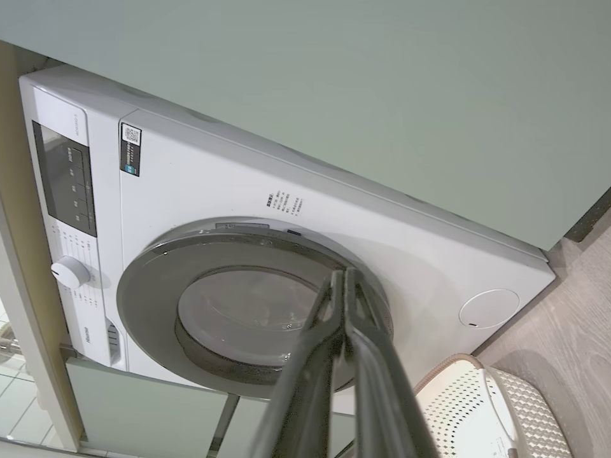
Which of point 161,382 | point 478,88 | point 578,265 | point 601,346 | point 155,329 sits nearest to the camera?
point 478,88

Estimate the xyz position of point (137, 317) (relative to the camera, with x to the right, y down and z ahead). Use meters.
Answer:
(-0.292, 0.156, 0.577)

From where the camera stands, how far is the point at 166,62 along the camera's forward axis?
1.160 ft

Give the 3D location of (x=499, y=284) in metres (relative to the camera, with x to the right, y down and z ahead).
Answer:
(0.334, 0.096, 0.502)

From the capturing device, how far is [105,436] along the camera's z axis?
97.0 cm

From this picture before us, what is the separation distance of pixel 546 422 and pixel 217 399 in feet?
2.277

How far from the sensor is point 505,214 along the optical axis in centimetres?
42.4

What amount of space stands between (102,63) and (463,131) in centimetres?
42.2

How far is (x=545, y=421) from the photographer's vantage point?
40.7cm

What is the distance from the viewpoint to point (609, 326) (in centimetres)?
40.4

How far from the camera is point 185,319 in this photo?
0.614 metres

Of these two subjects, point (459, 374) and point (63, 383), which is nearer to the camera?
point (459, 374)

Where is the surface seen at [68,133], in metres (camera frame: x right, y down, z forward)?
(-0.304, -0.123, 0.427)

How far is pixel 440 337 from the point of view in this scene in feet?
1.946

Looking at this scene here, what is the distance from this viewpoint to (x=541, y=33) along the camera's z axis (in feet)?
0.972

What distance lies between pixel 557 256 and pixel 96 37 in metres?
0.755

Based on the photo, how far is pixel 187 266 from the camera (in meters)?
0.500

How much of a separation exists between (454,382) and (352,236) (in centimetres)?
35.7

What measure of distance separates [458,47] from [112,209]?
50.1cm

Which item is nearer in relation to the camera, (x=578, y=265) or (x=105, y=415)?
(x=578, y=265)

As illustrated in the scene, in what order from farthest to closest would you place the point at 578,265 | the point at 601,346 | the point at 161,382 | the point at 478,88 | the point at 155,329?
1. the point at 161,382
2. the point at 155,329
3. the point at 578,265
4. the point at 601,346
5. the point at 478,88

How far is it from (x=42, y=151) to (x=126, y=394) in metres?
0.629
